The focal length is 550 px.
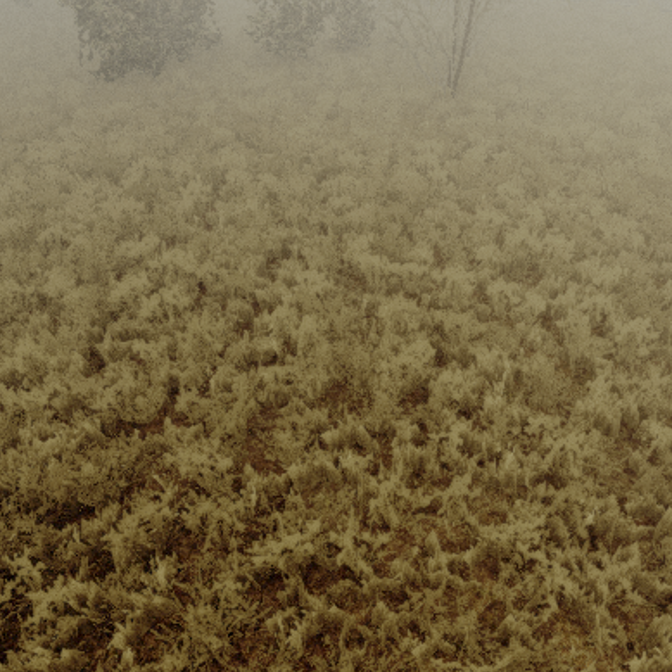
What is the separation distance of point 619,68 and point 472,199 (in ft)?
34.8

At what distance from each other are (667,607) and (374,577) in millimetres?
2387

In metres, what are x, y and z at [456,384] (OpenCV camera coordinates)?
(1.43, 0.55, 6.41)

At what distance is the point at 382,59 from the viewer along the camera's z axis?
18.3 meters

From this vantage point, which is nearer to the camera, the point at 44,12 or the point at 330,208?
the point at 330,208

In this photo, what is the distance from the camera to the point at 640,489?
5.13m

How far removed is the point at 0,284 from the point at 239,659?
243 inches

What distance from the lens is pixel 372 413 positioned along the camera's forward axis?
5.95 m

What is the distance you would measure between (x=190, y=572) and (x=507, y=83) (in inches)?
566

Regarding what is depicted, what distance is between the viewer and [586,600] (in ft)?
14.5

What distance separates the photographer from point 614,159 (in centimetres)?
1126

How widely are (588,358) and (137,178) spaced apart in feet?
30.1

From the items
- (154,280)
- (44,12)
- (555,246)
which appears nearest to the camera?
(555,246)

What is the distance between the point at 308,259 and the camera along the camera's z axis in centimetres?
836

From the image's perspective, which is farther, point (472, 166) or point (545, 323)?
point (472, 166)

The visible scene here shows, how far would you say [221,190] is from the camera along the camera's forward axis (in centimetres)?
1118

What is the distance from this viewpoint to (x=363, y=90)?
15536 millimetres

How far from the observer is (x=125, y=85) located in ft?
55.3

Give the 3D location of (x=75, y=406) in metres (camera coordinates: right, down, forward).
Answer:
(-3.04, 0.80, 6.84)

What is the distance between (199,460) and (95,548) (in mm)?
1137

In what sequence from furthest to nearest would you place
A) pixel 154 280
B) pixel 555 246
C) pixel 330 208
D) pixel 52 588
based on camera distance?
pixel 330 208
pixel 154 280
pixel 555 246
pixel 52 588

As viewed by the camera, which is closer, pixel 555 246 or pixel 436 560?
pixel 436 560

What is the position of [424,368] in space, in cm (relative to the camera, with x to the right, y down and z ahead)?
(104, 36, 641)
